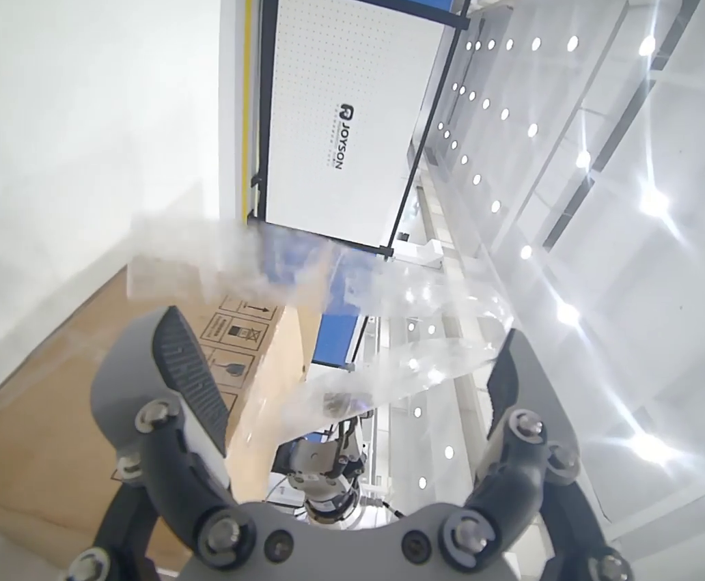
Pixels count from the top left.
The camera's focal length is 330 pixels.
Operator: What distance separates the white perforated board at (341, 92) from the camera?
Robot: 2.11 m.
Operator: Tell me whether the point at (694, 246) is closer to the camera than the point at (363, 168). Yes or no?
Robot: No.
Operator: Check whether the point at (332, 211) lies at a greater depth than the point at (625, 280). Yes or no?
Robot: No.
